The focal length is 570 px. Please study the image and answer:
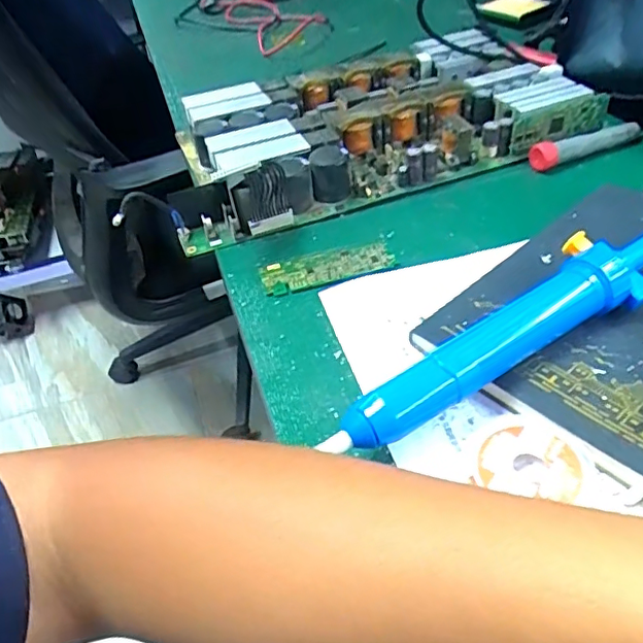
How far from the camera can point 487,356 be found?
0.893 feet

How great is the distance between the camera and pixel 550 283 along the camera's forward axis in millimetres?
297

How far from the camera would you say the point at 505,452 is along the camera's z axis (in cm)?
26.0

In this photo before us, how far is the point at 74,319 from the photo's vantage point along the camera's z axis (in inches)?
62.79

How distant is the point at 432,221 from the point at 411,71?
22.2 cm

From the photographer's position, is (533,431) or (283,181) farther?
(283,181)

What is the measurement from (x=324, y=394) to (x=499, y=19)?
59.3 centimetres

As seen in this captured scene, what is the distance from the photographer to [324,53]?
0.76 m

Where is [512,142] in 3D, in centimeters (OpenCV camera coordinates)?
(15.4, -14.4, 46.3)

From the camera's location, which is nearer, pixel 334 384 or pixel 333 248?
pixel 334 384

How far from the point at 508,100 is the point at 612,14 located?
0.417 feet

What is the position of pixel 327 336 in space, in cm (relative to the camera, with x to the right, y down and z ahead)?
(0.3, 0.9, 33.8)

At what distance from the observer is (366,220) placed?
42.1 cm

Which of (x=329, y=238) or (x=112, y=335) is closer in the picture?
(x=329, y=238)

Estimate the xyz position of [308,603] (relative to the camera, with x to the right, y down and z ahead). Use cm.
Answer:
(-0.4, 8.7, 17.7)

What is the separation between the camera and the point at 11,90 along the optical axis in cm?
80.4

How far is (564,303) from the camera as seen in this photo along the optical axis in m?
0.29

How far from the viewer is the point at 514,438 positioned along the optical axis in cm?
26.3

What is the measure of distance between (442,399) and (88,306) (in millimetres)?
1544

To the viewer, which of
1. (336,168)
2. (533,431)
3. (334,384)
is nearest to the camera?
(533,431)

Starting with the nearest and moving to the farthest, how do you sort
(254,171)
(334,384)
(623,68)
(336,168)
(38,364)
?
(334,384), (254,171), (336,168), (623,68), (38,364)

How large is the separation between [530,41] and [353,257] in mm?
418

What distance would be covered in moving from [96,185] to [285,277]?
56.2cm
